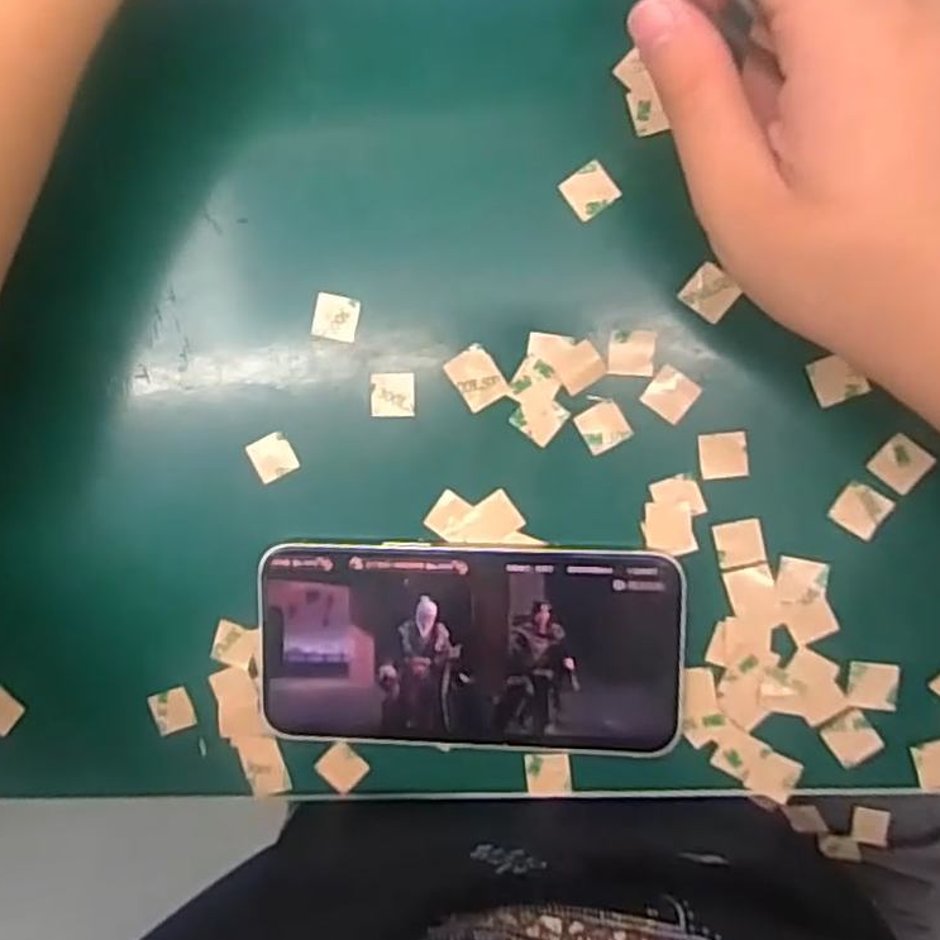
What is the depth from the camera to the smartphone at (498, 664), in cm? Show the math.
Opposite edges: (260, 639), (683, 656)
True span across the view ≈ 14.8 cm
Apparent span = sqrt((683 - 260)^2 + (656 - 639)^2) = 423 px
Focal length ≈ 830 px
Distance from the camera = focal length * true span / apparent span = 830 * 14.8 / 423 = 29.0 cm
